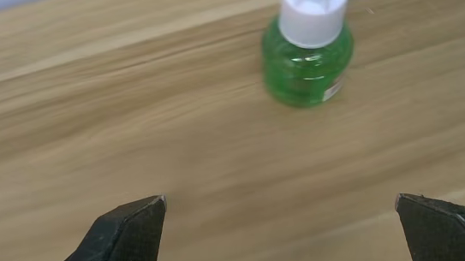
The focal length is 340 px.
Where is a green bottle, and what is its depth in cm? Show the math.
Location: (307, 43)
Edges: (263, 39), (352, 39)
Size in pixels = 352 - 263 = 89 px
Real size ≈ 4.2 cm
Distance = focal length · real size / size in pixels = 340 · 4.2 / 89 = 16.0 cm
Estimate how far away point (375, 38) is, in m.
0.186
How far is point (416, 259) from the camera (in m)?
0.091
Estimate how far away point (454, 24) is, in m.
0.186
